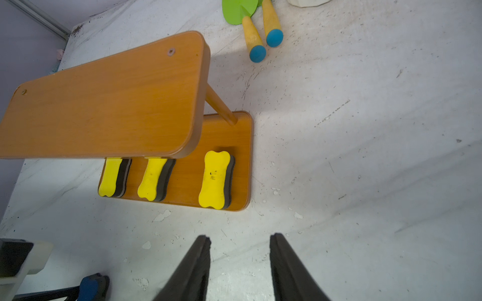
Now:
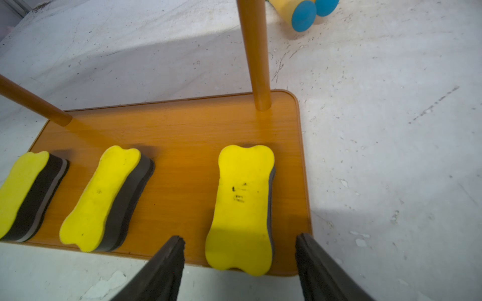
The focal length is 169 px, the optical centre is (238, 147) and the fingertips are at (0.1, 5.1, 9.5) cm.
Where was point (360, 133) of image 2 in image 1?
[287, 134]
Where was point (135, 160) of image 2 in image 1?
[165, 159]
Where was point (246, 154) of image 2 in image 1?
[217, 156]
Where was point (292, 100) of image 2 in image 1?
[248, 117]
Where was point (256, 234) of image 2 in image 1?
[219, 193]
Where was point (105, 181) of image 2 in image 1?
[153, 169]
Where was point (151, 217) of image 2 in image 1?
[176, 185]
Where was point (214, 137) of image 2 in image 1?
[205, 142]
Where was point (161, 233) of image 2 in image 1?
[181, 193]
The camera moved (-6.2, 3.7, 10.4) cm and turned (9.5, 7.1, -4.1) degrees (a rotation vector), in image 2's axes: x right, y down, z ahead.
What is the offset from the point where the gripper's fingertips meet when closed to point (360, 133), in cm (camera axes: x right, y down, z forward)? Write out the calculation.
Match in image 1: (287, 134)
Lens distortion: small
With the camera's turn undone = (287, 134) rotated by (-9.5, -7.1, 4.1) degrees = (265, 165)
Parallax in x = 265 - 360 = -95 px
Pixels from centre = 265 - 238 = 27 px
Depth = (focal length × move right - pixels from centre × move ahead) / parallax = (169 × (-6.2) - 27 × 10.4) / (-95) = (-1047.8 - 280.8) / (-95) = -1328.6 / (-95) = 14.0 cm
Right of the camera = (x - centre x) × depth / focal length = (360 - 238) × 14.0 / 169 = 10.1 cm
Down from the camera = (y - centre y) × depth / focal length = (133 - 147) × 14.0 / 169 = -1.2 cm
From the fingertips = (right, down, depth) - fingertips = (10.1, -1.2, 14.0) - (0.1, 5.1, 9.5) = (10.0, -6.3, 4.5) cm
Would closing now pinch that exact spot? no
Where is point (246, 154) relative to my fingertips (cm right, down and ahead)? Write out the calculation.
Match in image 1: (217, 156)
Lens distortion: small
With the camera's turn undone = (217, 156) rotated by (-9.5, -7.1, 4.1) degrees = (193, 183)
Parallax in x = 193 - 246 = -53 px
Pixels from centre = 193 - 238 = -45 px
Depth = (focal length × move right - pixels from centre × move ahead) / parallax = (169 × (-6.2) - (-45) × 10.4) / (-53) = (-1047.8 - (-468)) / (-53) = -579.8 / (-53) = 10.9 cm
Right of the camera = (x - centre x) × depth / focal length = (246 - 238) × 10.9 / 169 = 0.5 cm
Down from the camera = (y - centre y) × depth / focal length = (154 - 147) × 10.9 / 169 = 0.5 cm
From the fingertips = (right, down, depth) - fingertips = (0.5, 0.5, 10.9) - (0.1, 5.1, 9.5) = (0.4, -4.6, 1.4) cm
Would closing now pinch that exact spot? no
